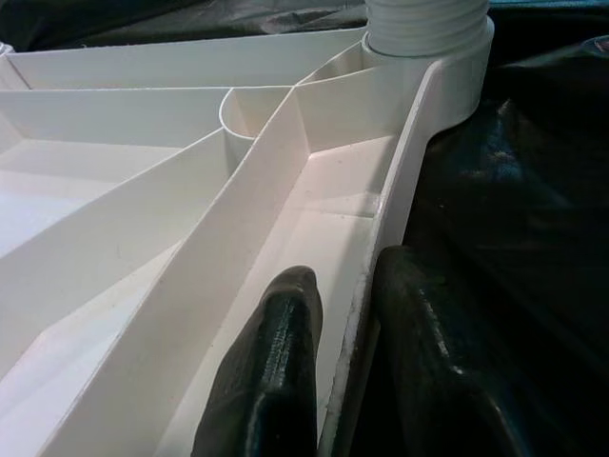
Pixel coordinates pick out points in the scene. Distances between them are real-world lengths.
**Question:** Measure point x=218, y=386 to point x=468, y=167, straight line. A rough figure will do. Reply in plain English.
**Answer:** My estimate is 152 millimeters.

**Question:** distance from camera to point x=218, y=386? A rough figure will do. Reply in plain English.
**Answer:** Point x=218, y=386 sits about 65 millimeters away.

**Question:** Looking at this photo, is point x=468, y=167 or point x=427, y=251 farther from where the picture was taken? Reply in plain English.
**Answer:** Point x=468, y=167 lies farther out.

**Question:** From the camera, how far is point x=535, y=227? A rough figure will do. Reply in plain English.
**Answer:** 150 millimeters or so.

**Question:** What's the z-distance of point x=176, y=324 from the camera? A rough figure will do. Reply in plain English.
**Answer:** It's 121 millimeters away.

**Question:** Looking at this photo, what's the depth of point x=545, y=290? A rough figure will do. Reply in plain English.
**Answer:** Estimated at 131 millimeters.

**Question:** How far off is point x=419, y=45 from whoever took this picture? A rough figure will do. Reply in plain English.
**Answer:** Its depth is about 176 millimeters.

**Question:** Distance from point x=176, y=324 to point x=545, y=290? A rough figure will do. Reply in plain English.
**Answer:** Just about 122 millimeters.

